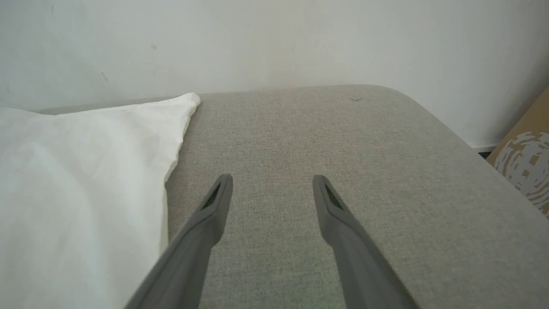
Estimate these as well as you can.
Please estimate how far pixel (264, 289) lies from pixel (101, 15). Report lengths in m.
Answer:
0.50
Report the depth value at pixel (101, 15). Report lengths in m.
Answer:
0.36
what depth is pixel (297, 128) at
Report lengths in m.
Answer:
0.24
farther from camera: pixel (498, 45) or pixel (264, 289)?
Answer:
pixel (498, 45)
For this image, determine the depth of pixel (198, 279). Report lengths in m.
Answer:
0.07
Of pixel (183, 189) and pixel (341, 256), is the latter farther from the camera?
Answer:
No
